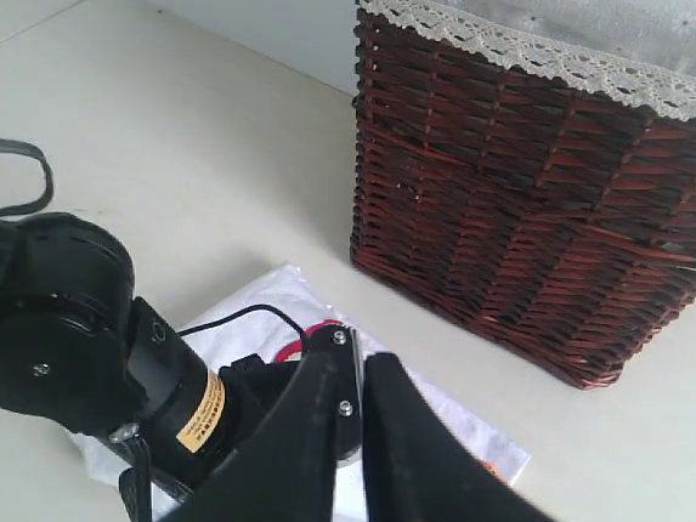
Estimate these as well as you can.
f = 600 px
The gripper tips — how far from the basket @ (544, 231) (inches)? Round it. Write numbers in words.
Thirteen inches.

